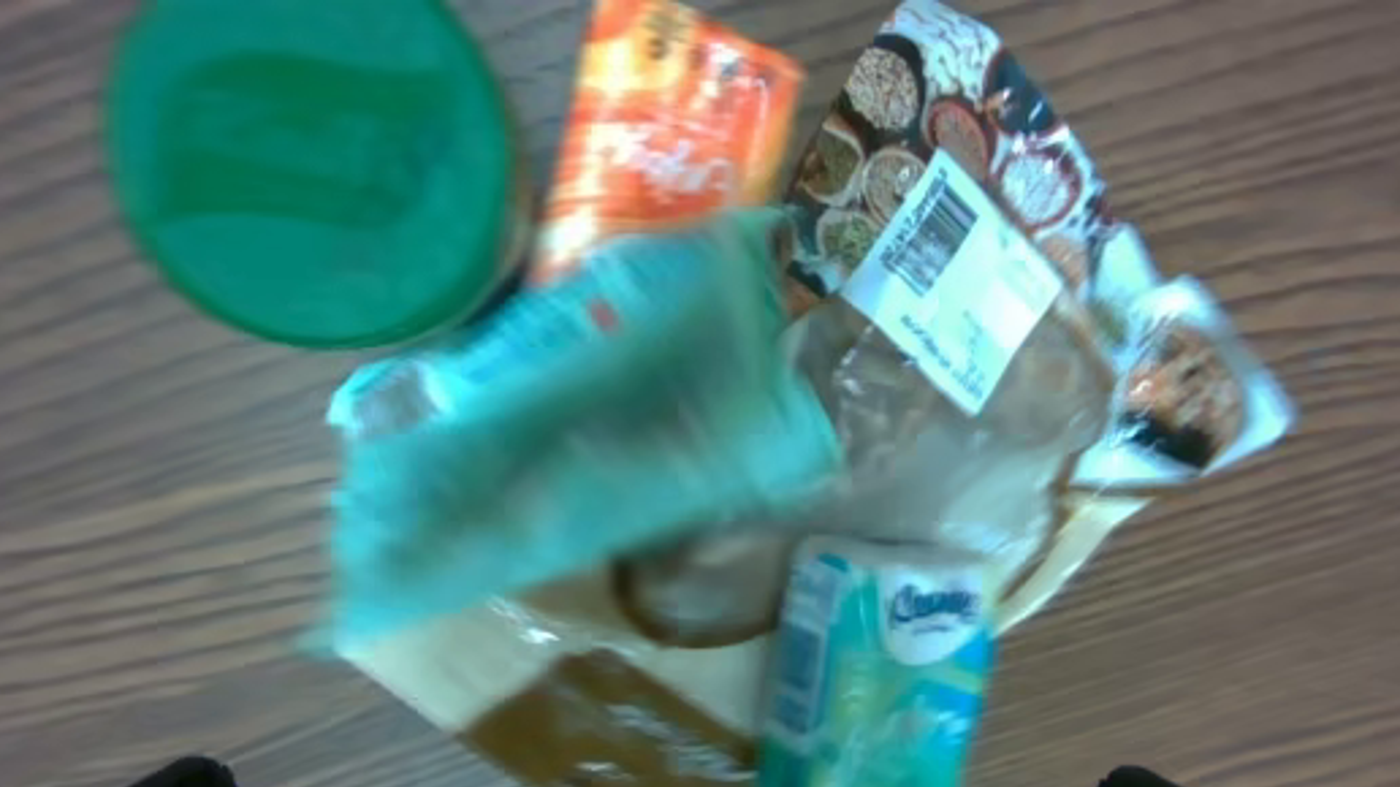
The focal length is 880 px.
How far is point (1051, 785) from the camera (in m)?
0.276
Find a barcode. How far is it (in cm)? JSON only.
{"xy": [929, 248], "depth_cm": 19.5}
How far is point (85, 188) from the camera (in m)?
0.217
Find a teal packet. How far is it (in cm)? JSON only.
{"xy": [885, 655], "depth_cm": 19.6}
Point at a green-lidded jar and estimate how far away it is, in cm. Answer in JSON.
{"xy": [307, 112], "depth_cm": 14.2}
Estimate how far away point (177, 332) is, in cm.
22.6
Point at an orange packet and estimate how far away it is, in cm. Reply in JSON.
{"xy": [687, 93], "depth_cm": 19.5}
